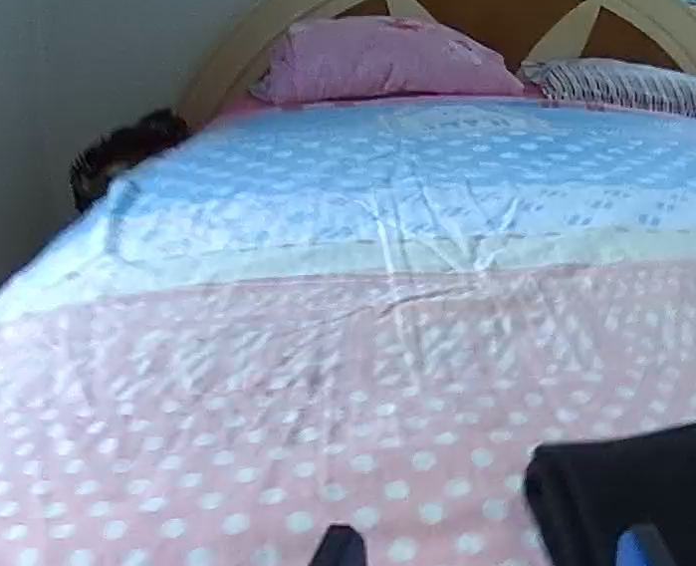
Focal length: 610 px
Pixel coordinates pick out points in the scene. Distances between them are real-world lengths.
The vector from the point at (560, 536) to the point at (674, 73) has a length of one hundred seventy-nine centimetres.
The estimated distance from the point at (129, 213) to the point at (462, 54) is one hundred three centimetres.
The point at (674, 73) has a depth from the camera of one hundred fifty-six centimetres.
